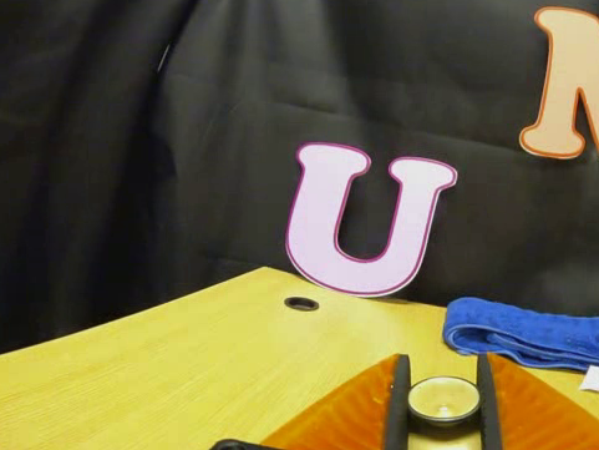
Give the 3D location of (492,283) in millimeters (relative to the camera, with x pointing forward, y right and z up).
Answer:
(625, 325, -123)

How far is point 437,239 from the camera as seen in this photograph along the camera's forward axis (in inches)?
25.70

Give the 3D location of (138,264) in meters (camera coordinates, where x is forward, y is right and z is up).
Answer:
(0.731, -0.319, -0.092)

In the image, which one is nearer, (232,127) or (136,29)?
(136,29)

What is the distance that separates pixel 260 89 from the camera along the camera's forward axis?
0.751 metres

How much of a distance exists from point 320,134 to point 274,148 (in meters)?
0.096

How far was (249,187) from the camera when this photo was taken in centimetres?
77.4

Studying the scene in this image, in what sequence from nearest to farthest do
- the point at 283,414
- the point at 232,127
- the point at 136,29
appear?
the point at 283,414 < the point at 136,29 < the point at 232,127

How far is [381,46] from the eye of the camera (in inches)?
26.49

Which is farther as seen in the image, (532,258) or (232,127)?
(232,127)

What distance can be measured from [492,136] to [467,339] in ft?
1.253

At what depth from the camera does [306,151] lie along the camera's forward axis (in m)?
0.735

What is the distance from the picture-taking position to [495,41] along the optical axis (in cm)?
57.1

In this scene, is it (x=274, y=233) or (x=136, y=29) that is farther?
(x=274, y=233)

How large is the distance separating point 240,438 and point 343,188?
1.728ft

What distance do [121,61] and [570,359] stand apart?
2.789 ft

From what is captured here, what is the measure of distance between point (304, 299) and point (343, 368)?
218mm

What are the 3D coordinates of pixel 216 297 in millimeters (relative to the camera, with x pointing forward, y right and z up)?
(594, -132, -123)

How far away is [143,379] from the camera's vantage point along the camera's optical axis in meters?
0.339

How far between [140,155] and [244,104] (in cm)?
23.3

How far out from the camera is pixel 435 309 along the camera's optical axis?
640 mm

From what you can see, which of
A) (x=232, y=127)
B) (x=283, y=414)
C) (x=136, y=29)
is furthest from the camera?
(x=232, y=127)

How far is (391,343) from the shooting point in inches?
19.72
